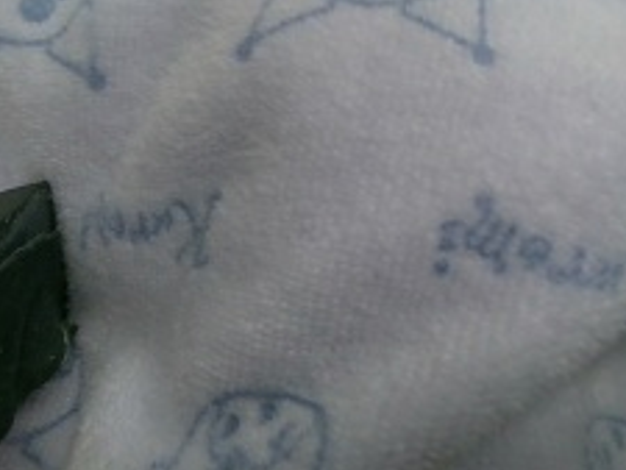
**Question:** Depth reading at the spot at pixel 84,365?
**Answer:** That's 8.6 centimeters.

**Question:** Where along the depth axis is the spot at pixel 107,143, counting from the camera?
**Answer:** The camera is 8.2 centimeters from the spot at pixel 107,143.

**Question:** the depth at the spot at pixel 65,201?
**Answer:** Its depth is about 8.5 centimeters.

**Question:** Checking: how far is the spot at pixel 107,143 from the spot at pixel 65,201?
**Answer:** Close to 1.1 centimeters.

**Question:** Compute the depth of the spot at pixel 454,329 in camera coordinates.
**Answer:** 6.5 centimeters or so.

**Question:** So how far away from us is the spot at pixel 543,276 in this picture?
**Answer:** Estimated at 6.4 centimeters.

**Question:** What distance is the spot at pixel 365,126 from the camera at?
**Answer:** 6.7 centimeters, roughly.

